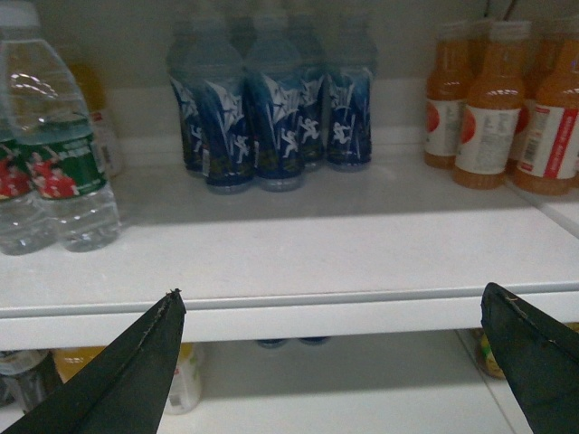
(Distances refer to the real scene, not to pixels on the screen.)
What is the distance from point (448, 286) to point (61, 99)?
1.233 ft

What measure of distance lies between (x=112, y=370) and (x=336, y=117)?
490 mm

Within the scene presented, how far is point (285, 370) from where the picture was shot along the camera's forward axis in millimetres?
600

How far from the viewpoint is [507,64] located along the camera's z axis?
0.419 metres

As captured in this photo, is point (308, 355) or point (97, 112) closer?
point (97, 112)

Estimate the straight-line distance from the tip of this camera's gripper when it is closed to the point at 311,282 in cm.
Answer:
22.6

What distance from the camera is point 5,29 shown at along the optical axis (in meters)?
0.295

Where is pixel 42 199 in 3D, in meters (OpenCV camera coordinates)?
(-0.248, -0.026, 0.351)

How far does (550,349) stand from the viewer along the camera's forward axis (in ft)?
0.253

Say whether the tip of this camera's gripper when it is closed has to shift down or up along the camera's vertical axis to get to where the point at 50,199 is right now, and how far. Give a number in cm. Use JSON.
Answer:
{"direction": "up", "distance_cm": 4.8}

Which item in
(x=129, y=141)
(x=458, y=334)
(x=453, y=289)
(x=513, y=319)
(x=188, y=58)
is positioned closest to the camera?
(x=513, y=319)

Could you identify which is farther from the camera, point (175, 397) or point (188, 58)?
point (175, 397)

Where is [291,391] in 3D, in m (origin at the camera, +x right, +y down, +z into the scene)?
(-0.009, 0.259, 0.566)

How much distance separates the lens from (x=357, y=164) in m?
0.538

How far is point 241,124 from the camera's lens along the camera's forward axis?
46.7 centimetres

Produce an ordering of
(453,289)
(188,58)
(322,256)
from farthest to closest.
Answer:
(188,58)
(322,256)
(453,289)

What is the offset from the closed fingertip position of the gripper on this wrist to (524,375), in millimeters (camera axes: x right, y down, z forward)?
(45, 13, -15)

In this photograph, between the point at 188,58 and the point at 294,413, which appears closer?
the point at 188,58

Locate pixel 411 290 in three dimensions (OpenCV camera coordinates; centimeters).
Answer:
(9.7, 5.5, 31.2)

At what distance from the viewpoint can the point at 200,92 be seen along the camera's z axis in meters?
0.435

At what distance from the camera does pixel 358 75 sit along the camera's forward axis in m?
0.478

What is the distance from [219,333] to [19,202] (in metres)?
0.240

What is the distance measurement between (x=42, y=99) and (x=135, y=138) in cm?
26.9

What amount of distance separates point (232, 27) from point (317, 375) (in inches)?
20.33

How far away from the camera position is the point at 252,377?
589 millimetres

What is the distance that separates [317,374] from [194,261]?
33.9 cm

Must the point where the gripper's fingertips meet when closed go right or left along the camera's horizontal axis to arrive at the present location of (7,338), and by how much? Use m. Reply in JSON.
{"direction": "left", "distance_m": 0.255}
